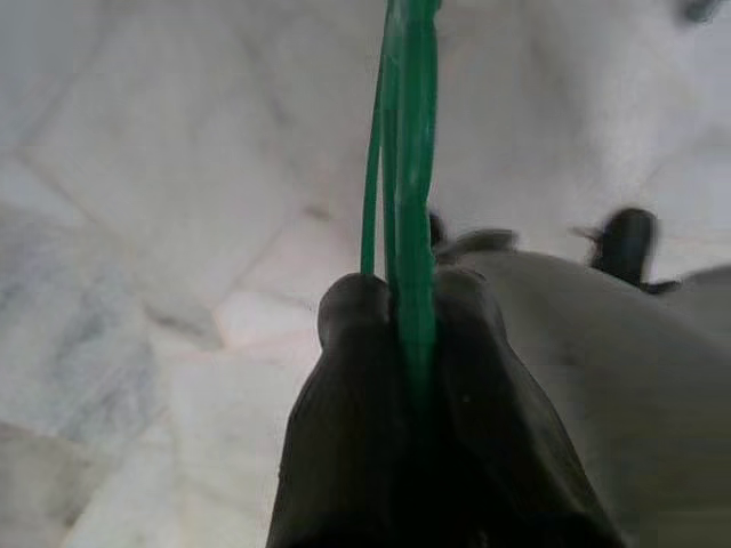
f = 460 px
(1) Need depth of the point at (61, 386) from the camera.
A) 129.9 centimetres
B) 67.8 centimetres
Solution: B
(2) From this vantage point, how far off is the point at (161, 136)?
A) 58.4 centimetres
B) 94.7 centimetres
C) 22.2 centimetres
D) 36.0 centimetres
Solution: A
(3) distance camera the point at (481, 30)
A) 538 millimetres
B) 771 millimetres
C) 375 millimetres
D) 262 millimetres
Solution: A
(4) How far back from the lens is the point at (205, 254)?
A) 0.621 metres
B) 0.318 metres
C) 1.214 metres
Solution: A
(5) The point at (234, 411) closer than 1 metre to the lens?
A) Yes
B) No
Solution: A
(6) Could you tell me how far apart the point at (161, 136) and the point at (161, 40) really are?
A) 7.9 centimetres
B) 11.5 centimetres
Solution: B
